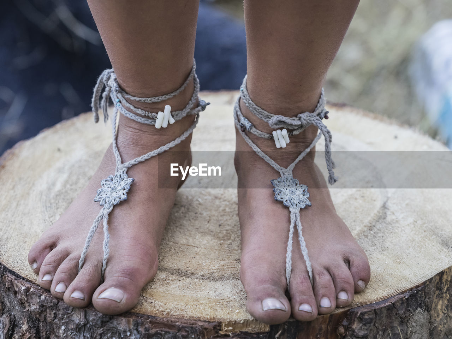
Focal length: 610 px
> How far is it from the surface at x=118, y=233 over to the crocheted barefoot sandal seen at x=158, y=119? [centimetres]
8.8
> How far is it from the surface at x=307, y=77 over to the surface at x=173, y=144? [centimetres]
11.4
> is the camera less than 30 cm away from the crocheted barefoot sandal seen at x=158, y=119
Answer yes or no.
no
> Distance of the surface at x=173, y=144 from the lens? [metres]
0.465
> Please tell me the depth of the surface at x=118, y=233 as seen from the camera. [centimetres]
42.6
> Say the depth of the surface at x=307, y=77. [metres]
0.424
